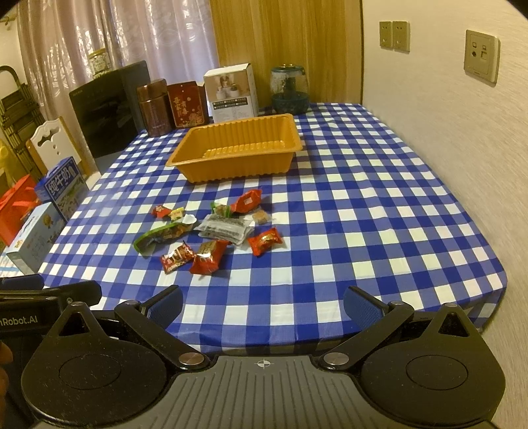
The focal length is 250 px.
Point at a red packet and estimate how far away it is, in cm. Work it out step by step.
Pixel: (259, 243)
Edges: (251, 248), (279, 235)
Size in pixels = sqrt((279 - 251)^2 + (248 - 235)^2) = 31 px
Real size: about 4.4 cm
Depth = focal length * real size / size in pixels = 250 * 4.4 / 31 = 35.5 cm
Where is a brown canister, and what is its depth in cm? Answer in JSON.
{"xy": [152, 97], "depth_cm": 68.6}
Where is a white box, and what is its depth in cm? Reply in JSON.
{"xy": [230, 87], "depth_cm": 65.6}
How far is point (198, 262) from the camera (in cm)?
32.6
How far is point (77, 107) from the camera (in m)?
0.794
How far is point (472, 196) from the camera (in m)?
0.342
